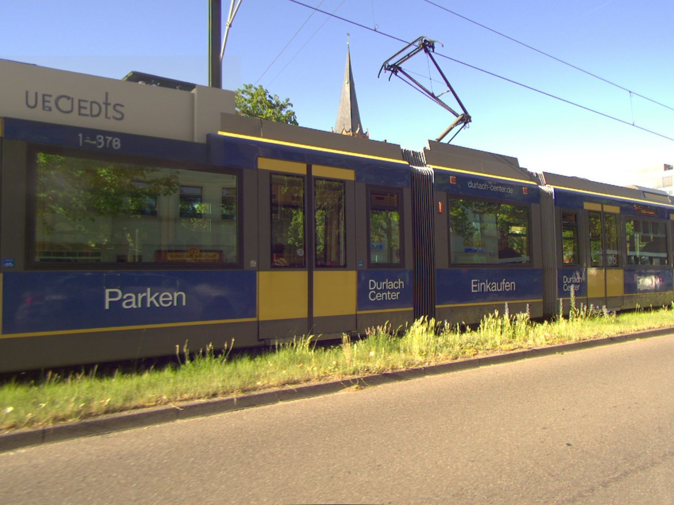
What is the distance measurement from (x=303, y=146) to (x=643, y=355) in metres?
5.88

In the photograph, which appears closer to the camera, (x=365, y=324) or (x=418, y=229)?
(x=365, y=324)

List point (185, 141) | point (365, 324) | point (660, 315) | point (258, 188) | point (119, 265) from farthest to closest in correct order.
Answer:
point (660, 315) > point (258, 188) > point (365, 324) > point (185, 141) > point (119, 265)

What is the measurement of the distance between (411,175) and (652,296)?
8.52 metres

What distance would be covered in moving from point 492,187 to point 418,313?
2970 mm

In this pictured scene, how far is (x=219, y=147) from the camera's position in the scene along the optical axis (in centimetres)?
529

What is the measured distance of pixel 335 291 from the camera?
240 inches

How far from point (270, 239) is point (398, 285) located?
7.57 feet

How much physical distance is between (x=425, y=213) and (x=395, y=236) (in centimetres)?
77

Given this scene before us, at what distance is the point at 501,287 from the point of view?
7920 mm

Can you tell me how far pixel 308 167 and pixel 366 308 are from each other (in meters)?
2.22

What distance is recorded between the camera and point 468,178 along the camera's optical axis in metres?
7.57

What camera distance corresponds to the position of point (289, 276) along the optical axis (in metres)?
5.75

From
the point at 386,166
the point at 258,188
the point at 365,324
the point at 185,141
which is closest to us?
the point at 185,141

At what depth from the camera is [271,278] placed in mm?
5530

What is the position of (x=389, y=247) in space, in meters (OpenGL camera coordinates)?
(0.84, 0.08, -6.70)

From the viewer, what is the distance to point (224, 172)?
17.4 ft

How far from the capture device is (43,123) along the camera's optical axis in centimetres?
436

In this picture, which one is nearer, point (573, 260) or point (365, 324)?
point (365, 324)

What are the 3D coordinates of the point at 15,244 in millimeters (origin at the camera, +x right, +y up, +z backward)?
(-3278, 77, -4247)

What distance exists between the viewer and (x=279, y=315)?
5670 millimetres

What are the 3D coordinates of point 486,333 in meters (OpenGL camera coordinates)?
(2.42, -1.27, -6.69)
